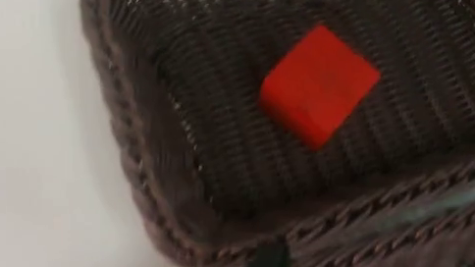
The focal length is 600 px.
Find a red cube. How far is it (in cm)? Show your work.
Position in the image: (319, 84)
Opposite edges: (283, 124), (348, 47)
Span in the image = √((348 − 283)² + (124 − 47)²) = 101 px
Real span ≈ 6.0 cm
Distance = focal length × real span ÷ span in the image = 600 × 6.0 ÷ 101 = 35.6 cm
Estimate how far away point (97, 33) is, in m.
0.324
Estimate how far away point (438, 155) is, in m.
0.388
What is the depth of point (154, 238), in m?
0.298
